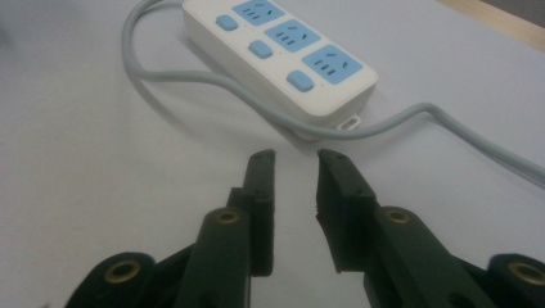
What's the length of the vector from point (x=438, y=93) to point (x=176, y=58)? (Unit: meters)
0.229 meters.

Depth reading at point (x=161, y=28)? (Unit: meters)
0.265 meters.

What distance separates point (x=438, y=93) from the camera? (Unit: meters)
0.238 meters.

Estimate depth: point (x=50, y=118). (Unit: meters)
0.203 meters.

